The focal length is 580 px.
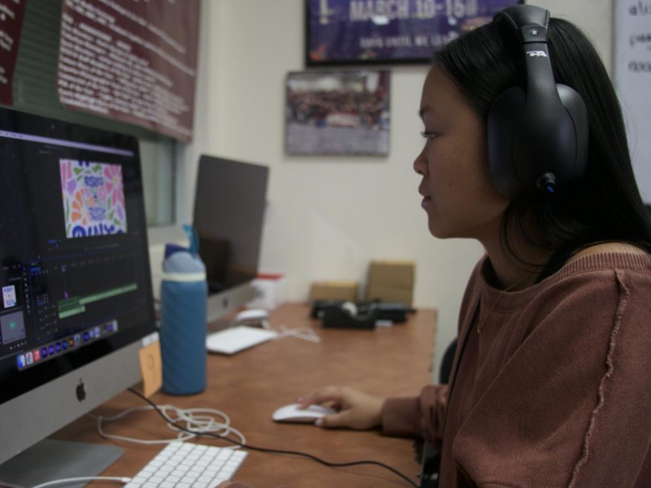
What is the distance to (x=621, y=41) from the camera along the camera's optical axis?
2.07m

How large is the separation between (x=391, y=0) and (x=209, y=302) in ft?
4.39

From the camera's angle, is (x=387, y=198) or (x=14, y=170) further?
(x=387, y=198)

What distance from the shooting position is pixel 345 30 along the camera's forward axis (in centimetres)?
218

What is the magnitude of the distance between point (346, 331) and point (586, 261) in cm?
122

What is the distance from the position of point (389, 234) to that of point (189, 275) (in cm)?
123

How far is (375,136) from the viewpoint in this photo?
2189 millimetres

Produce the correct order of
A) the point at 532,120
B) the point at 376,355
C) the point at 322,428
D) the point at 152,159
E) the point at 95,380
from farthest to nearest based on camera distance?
the point at 152,159 > the point at 376,355 > the point at 322,428 > the point at 95,380 > the point at 532,120

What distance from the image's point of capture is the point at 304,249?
2276 millimetres

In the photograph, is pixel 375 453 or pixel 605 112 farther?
pixel 375 453

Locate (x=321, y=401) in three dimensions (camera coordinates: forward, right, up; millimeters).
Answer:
(1066, -8, -291)

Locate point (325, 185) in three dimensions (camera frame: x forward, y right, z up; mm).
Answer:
(2241, -2, 226)

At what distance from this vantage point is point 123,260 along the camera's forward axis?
0.97 meters

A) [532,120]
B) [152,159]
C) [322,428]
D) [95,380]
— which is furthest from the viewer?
[152,159]

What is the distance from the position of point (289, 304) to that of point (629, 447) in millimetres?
1740

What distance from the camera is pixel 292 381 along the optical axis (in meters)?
1.25

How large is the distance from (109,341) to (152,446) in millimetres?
179

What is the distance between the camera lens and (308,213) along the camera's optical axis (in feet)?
7.43

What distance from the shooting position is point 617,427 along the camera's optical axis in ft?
1.74

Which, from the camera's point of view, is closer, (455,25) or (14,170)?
(14,170)

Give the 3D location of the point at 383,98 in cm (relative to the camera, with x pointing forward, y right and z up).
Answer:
(217, 21, 54)

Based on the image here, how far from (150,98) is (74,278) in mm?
1069

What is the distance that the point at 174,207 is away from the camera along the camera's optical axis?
219 cm
